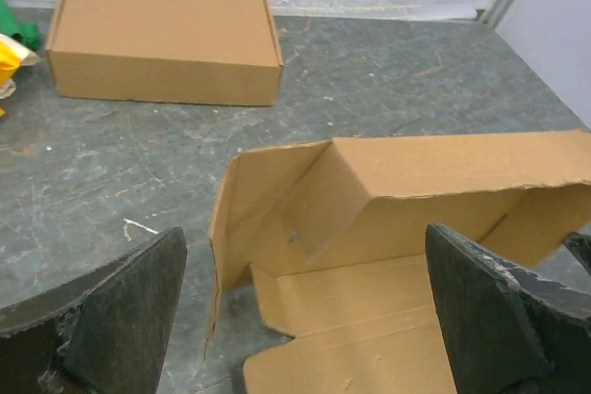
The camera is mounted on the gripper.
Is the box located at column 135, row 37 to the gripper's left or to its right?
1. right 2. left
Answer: 2.
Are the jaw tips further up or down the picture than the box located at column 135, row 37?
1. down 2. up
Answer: 1.
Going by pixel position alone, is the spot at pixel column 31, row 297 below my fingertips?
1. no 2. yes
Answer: 2.
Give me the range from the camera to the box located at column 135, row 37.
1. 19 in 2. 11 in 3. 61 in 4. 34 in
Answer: 1.
